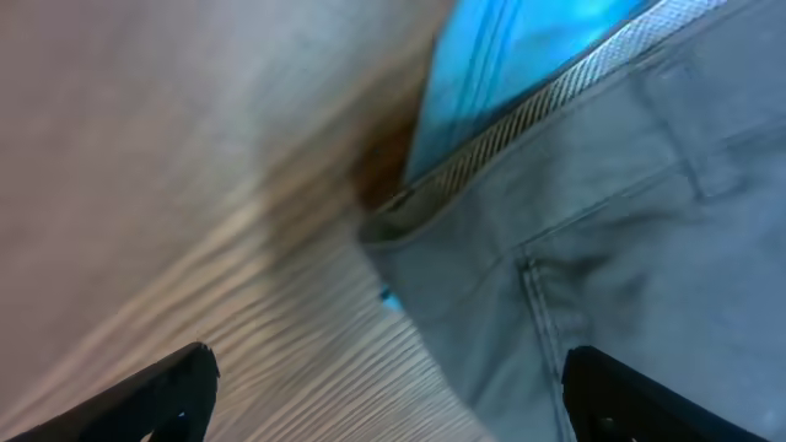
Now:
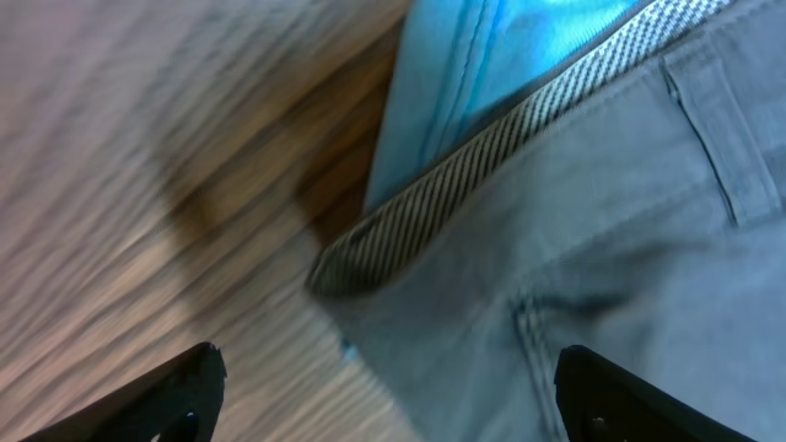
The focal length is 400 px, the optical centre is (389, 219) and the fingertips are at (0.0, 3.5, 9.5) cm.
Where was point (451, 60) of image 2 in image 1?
[471, 70]
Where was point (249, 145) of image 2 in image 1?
[319, 134]
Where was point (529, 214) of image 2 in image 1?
[529, 188]
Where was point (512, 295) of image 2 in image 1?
[519, 255]
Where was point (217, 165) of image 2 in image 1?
[297, 148]
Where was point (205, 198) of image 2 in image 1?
[286, 173]
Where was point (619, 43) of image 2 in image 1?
[603, 54]
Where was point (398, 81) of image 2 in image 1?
[431, 86]
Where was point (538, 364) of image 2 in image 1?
[539, 311]
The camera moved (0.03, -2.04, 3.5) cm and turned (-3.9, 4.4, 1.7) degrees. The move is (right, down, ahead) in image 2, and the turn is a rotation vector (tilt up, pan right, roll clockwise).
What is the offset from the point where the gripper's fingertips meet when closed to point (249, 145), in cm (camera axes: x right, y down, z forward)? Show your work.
Same point in image 1: (319, 134)
Lens distortion: small
Corrected for the turn = (319, 134) rotated by (3.9, -4.4, -1.7) degrees = (282, 106)
Shift in y = 106 − 145 = -39 px
Pixels from centre = 106 − 219 = -113 px
Depth = (focal length × move down − pixels from centre × move ahead) / shift = (400 × (-2.04) − (-113) × 3.5) / (-39) = (-816 − (-395.5)) / (-39) = -420.5 / (-39) = 10.8 cm
Right of the camera = (x − centre x) × depth / focal length = (249 − 389) × 10.8 / 400 = -3.8 cm
Down from the camera = (y − centre y) × depth / focal length = (145 − 219) × 10.8 / 400 = -2.0 cm
From the fingertips = (right, down, depth) − fingertips = (-3.8, -2.0, 10.8) − (0.0, 3.5, 9.5) = (-3.8, -5.5, 1.3) cm
Between the fingers? no
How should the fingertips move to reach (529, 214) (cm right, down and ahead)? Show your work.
Same point in image 1: (529, 188)
Lens distortion: small
Corrected for the turn = (529, 188) rotated by (3.9, -4.4, -1.7) degrees = (495, 158)
Shift in y = 158 − 214 = -56 px
Pixels from centre = 158 − 219 = -61 px
Depth = (focal length × move down − pixels from centre × move ahead) / shift = (400 × (-2.04) − (-61) × 3.5) / (-56) = (-816 − (-213.5)) / (-56) = -602.5 / (-56) = 10.8 cm
Right of the camera = (x − centre x) × depth / focal length = (529 − 389) × 10.8 / 400 = 3.8 cm
Down from the camera = (y − centre y) × depth / focal length = (214 − 219) × 10.8 / 400 = -0.1 cm
From the fingertips = (right, down, depth) − fingertips = (3.8, -0.1, 10.8) − (0.0, 3.5, 9.5) = (3.8, -3.6, 1.3) cm
Between the fingers? no
